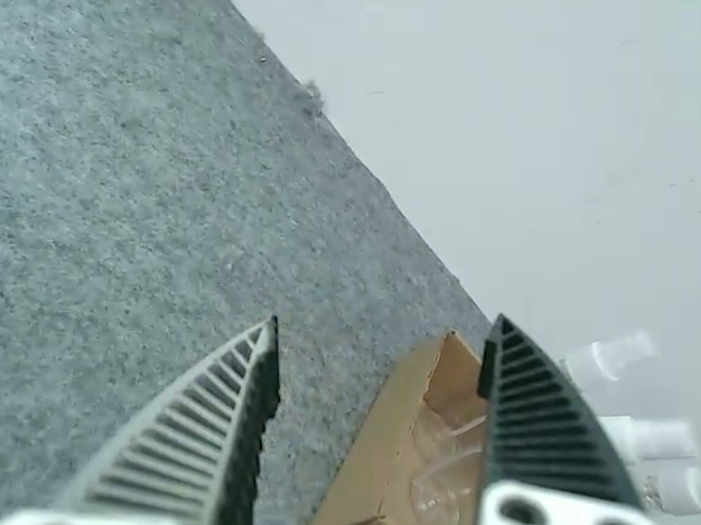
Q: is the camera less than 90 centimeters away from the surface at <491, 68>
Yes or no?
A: yes
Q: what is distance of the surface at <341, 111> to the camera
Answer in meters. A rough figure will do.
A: 0.49 meters.
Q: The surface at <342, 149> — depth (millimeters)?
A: 490 millimeters from the camera.
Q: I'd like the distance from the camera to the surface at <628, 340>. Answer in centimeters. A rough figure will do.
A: About 29 centimeters from the camera.
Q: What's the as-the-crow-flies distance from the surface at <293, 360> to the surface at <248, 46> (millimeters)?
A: 299 millimeters
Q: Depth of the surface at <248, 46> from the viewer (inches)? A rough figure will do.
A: Estimated at 19 inches.
